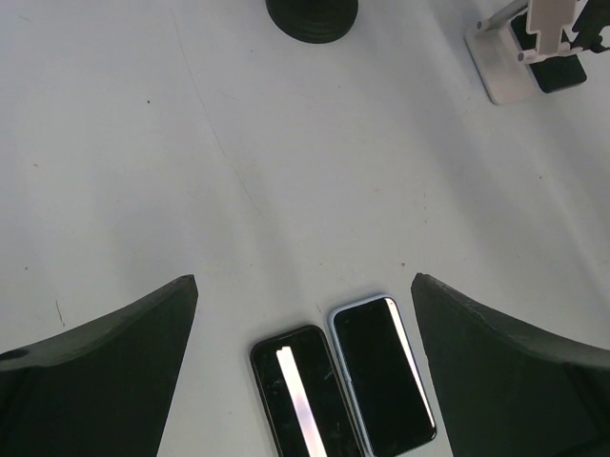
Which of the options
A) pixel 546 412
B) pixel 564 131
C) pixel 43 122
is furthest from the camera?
pixel 564 131

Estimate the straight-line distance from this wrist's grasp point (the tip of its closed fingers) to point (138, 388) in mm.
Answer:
71

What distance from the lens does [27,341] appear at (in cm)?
32.4

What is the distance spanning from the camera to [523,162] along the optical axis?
46.1cm

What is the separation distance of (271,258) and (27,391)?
0.319 metres

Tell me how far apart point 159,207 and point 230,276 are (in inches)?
3.88

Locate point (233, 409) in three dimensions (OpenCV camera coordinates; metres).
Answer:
(-0.070, 0.166, 0.343)

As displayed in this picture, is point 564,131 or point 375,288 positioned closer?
point 375,288

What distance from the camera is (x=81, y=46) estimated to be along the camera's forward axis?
1.269 ft

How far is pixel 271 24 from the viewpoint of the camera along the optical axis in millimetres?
435

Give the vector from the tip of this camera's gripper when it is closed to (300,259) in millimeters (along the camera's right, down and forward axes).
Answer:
(-6, 11, 235)

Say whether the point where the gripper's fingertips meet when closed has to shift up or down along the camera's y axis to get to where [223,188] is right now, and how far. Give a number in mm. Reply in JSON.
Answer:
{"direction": "up", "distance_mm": 63}

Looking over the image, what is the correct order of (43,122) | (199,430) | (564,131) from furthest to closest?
(564,131)
(43,122)
(199,430)

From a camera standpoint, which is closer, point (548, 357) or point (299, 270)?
point (548, 357)

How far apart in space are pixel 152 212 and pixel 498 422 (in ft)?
1.150

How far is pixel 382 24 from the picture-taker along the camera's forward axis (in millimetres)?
464

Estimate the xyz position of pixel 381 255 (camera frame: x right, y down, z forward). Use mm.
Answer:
(79, 26, 402)

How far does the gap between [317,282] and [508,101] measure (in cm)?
33.9

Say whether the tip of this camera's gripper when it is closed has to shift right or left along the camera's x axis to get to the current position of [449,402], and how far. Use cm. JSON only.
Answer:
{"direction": "right", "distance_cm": 4.4}

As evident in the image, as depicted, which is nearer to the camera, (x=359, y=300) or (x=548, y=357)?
(x=548, y=357)

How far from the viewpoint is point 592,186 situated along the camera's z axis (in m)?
0.473

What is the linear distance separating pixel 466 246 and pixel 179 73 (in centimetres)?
37.2

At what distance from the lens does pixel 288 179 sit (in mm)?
400

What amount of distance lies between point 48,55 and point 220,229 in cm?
25.3

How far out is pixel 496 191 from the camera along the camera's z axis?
44.4cm

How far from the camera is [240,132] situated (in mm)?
401

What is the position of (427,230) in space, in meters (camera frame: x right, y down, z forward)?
(0.134, -0.001, 0.417)
